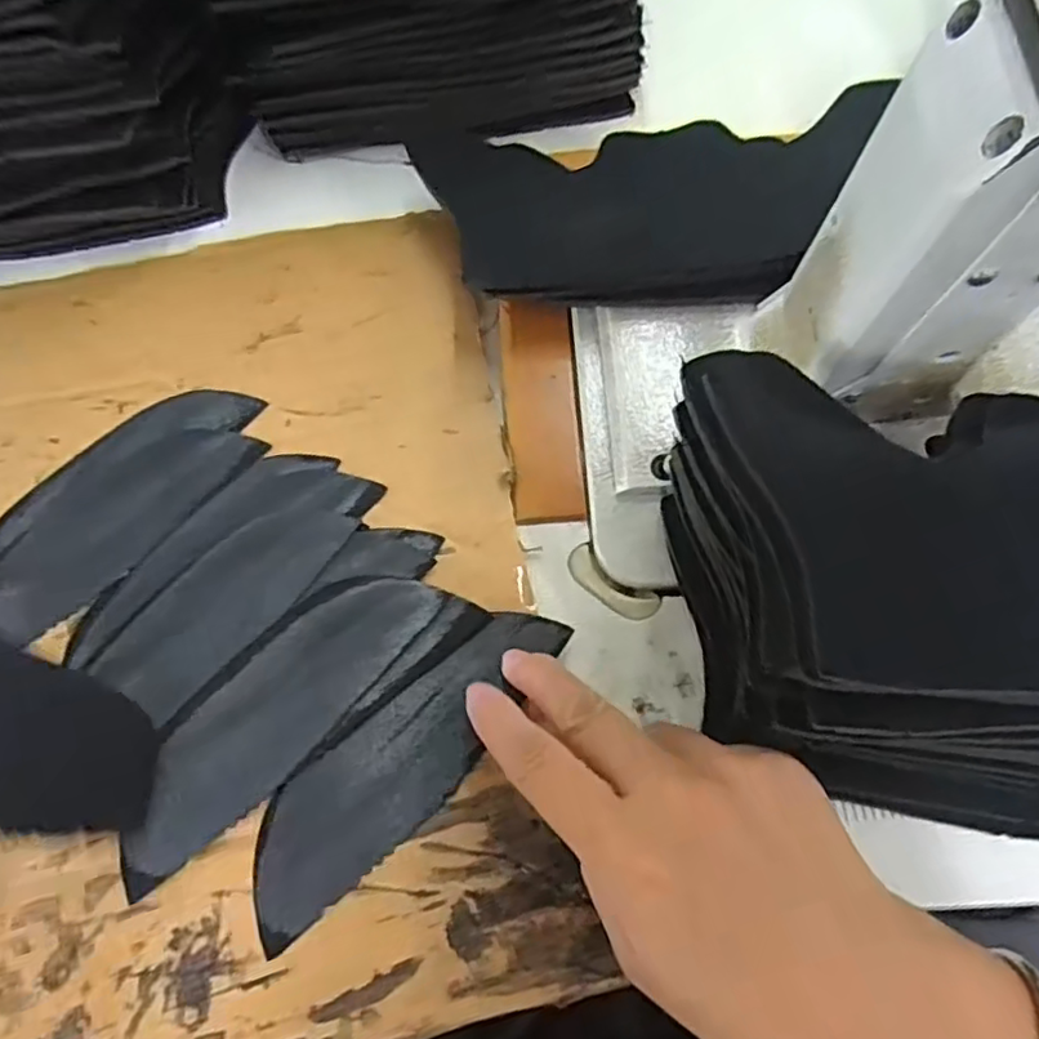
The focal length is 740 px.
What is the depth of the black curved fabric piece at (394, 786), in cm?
26.5
